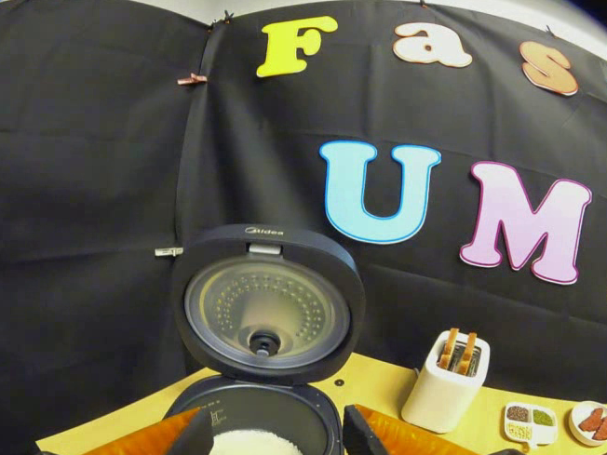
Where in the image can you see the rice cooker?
(255, 442)

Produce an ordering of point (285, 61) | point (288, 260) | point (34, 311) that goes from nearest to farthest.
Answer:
point (288, 260), point (34, 311), point (285, 61)

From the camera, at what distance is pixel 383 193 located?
780 millimetres

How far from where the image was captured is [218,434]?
1.081 ft

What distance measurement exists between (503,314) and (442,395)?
369 millimetres

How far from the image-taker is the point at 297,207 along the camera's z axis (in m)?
0.88

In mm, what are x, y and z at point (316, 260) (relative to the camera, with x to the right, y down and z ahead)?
(13, 36, 282)

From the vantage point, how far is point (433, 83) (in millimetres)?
707

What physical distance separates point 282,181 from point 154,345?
30.86 inches

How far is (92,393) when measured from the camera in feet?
2.12

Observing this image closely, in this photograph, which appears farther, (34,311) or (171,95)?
(171,95)

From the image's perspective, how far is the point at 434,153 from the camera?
0.72m

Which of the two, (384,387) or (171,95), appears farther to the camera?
(171,95)

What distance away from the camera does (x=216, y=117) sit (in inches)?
38.43

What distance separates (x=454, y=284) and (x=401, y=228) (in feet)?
0.71

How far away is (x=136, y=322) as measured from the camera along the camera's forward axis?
0.83m

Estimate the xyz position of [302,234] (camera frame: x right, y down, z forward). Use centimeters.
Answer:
(-0.1, 0.7, 29.7)

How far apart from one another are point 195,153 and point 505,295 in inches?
42.88
